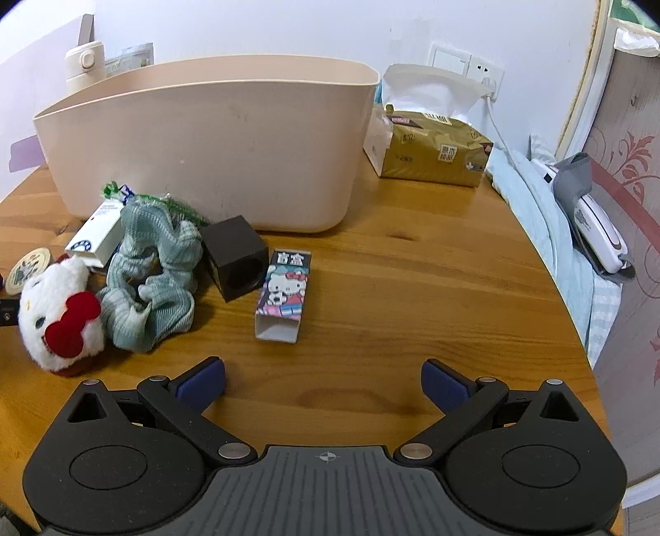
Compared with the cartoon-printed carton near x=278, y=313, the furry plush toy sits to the left in the photo.
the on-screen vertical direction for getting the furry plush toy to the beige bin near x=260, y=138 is up
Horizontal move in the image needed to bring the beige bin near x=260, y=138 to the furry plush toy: left.
